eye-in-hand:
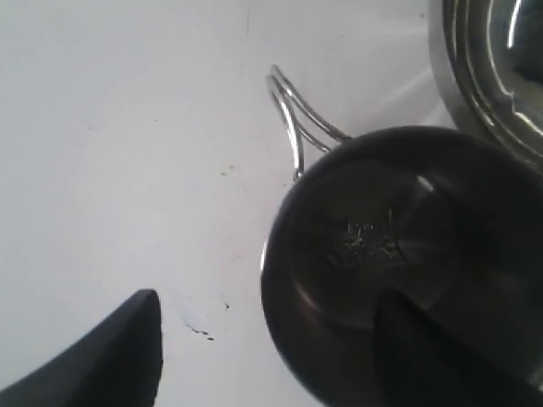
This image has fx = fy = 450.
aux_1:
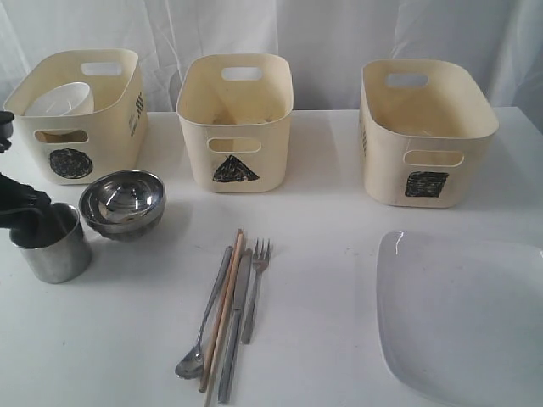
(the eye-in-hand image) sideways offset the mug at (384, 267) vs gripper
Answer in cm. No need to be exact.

Looks like 5 centimeters to the right.

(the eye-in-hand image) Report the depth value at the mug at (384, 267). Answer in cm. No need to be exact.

Estimated at 20 centimeters.

